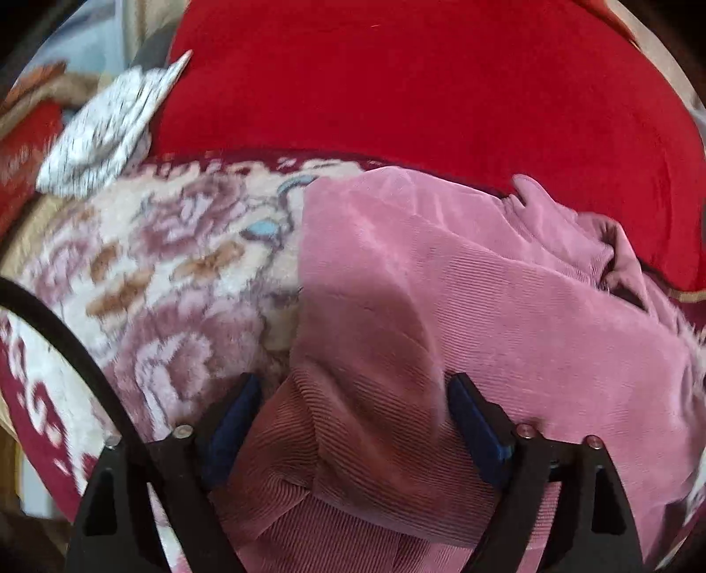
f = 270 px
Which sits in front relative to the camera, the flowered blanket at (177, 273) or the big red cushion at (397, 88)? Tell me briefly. The flowered blanket, by the look of it.
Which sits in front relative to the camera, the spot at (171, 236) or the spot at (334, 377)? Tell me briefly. The spot at (334, 377), by the look of it.
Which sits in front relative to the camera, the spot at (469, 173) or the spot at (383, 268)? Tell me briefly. The spot at (383, 268), by the look of it.
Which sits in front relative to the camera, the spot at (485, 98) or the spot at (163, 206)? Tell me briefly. The spot at (163, 206), by the look of it.
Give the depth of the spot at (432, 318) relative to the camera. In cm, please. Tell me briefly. 11.3 cm or so.
